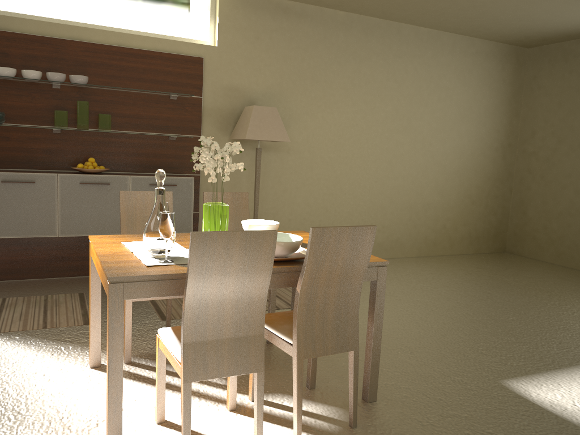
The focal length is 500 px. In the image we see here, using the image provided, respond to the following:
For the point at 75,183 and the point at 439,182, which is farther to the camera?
the point at 439,182

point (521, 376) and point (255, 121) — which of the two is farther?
point (255, 121)

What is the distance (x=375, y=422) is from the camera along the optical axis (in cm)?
254

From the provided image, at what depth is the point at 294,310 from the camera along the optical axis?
2.32 meters

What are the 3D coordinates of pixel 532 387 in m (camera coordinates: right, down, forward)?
(1.47, 1.03, 3.05)

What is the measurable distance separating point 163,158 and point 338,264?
11.0 ft

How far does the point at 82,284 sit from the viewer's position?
4712 millimetres

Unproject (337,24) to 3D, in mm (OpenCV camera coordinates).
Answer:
(558, -2250, 5859)

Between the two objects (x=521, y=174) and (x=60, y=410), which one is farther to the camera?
(x=521, y=174)

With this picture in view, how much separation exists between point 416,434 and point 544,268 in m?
4.94

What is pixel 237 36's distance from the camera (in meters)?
5.36

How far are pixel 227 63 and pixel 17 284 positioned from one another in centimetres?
300

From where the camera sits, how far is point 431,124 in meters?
6.66

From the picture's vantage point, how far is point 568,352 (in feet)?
12.0

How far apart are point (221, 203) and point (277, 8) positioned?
3556 mm

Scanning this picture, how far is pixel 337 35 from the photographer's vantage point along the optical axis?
5.88 metres

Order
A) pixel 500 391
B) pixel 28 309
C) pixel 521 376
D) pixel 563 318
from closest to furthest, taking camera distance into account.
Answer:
pixel 500 391 → pixel 521 376 → pixel 28 309 → pixel 563 318

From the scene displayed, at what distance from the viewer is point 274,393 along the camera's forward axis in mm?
2797

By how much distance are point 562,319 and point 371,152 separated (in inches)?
114

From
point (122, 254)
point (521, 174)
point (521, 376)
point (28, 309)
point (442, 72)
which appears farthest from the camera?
point (521, 174)

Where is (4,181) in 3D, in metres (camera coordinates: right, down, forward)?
(-2.42, -0.30, 4.26)

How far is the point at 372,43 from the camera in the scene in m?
6.09

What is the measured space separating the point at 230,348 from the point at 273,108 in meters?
3.50
